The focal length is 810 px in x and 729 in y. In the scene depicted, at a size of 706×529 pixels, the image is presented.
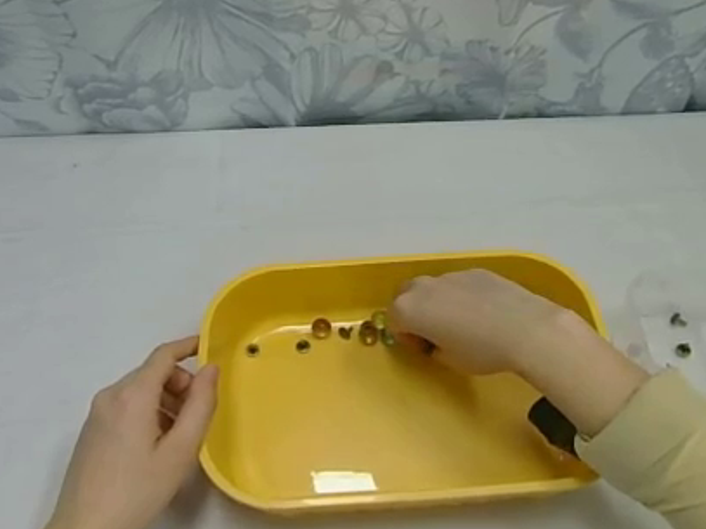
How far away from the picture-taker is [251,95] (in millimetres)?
666

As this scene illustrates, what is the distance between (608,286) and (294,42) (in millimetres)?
309

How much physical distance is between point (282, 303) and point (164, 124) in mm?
229

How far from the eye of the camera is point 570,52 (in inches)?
24.53

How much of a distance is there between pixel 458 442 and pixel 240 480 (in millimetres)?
135

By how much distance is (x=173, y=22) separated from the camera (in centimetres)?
58.0

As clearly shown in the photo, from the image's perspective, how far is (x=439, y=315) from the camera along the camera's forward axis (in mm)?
475

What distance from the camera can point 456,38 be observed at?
62.6 cm

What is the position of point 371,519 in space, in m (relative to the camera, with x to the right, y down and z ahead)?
(0.011, 0.162, 0.508)

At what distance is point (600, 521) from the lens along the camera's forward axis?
50.2cm

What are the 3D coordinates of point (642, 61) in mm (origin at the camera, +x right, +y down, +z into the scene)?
(226, -175, 613)

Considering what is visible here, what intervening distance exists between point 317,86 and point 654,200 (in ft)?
0.95

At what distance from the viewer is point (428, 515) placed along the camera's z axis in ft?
1.67

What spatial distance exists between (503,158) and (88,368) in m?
0.36

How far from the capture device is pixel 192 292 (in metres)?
0.60

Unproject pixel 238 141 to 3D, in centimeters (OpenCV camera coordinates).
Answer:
(-9.7, -11.6, 68.2)

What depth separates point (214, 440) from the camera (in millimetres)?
533
